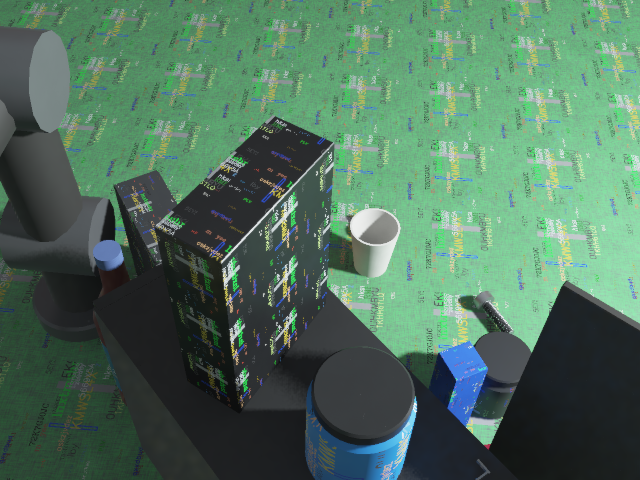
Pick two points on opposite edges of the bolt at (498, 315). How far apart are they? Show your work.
Real span: about 7.6 cm
Edges: (478, 295), (514, 331)
Apparent span = sqrt((514 - 478)^2 + (331 - 295)^2) = 51 px
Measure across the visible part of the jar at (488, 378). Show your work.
Real span: about 12.1 cm
Edges: (474, 412), (509, 333)
Apparent span = sqrt((509 - 474)^2 + (412 - 333)^2) = 86 px
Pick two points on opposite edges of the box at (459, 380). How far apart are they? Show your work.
Real span: about 5.9 cm
Edges: (433, 371), (480, 388)
Apparent span = sqrt((480 - 433)^2 + (388 - 371)^2) = 50 px
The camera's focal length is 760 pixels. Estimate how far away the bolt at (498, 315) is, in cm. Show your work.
Distance = focal length * real span / apparent span = 760 * 7.6 / 51 = 113.3 cm
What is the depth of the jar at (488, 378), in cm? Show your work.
Distance = focal length * real span / apparent span = 760 * 12.1 / 86 = 106.9 cm
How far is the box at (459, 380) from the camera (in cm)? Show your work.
Distance = focal length * real span / apparent span = 760 * 5.9 / 50 = 89.7 cm
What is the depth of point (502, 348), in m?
1.00
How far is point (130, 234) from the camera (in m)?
1.06
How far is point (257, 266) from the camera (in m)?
0.57
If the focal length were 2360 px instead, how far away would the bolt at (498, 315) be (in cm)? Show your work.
Distance = focal length * real span / apparent span = 2360 * 7.6 / 51 = 351.7 cm
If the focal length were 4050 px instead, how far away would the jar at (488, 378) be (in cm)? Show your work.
Distance = focal length * real span / apparent span = 4050 * 12.1 / 86 = 569.8 cm
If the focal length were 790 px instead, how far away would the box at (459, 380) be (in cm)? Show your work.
Distance = focal length * real span / apparent span = 790 * 5.9 / 50 = 93.2 cm
